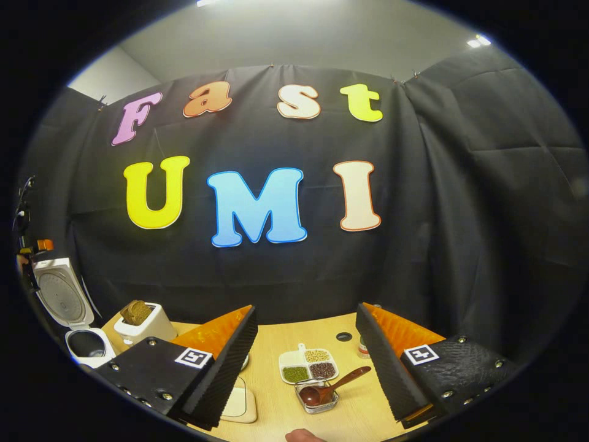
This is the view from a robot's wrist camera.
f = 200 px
What is the distance between the camera and the wooden table at pixel column 334, row 325?
[A] 0.325 m
[B] 0.624 m
-> B
Work out how far pixel column 216, row 95 is from pixel column 345, row 341.
[A] 2.391 m
[B] 0.314 m
[C] 1.216 m
[D] 0.618 m
-> C
What distance is pixel column 216, row 95 from the camera at?
[A] 0.670 m
[B] 0.947 m
[C] 1.339 m
[D] 1.894 m
-> A
In three-dimensional space, how far apart are pixel column 289, row 131 and the wooden table at pixel column 334, row 325?
[A] 2.309 m
[B] 0.867 m
[C] 1.415 m
-> B
Tell me the distance between the camera and pixel column 345, row 341.
[A] 0.511 m
[B] 1.883 m
[C] 0.981 m
[D] 3.614 m
-> A
What distance is pixel column 350, row 294 from the camera at?
[A] 1.448 m
[B] 0.738 m
-> B
Work out how far pixel column 289, row 131 is from the camera's viewpoint.
[A] 0.451 m
[B] 1.835 m
[C] 1.149 m
[D] 0.719 m
-> D
